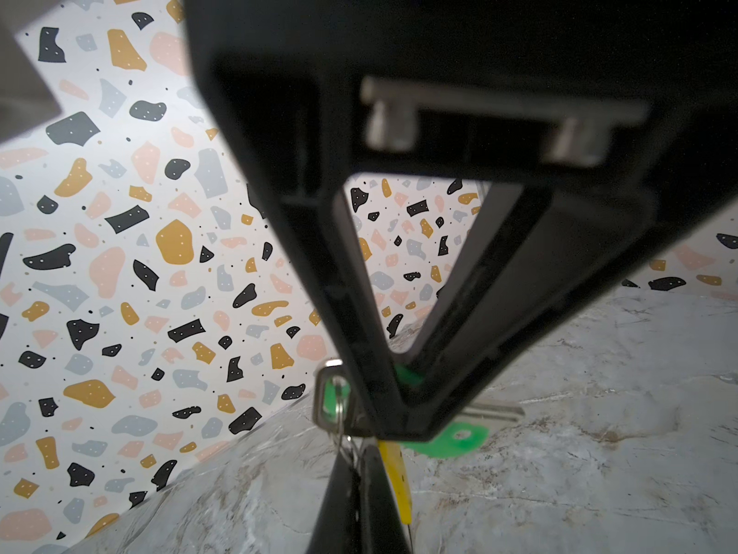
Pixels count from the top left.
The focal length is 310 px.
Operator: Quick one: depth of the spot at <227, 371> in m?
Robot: 0.54 metres
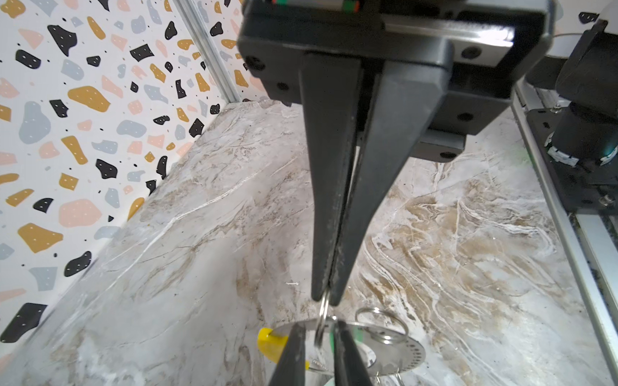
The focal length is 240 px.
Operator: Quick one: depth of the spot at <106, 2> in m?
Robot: 0.51 metres
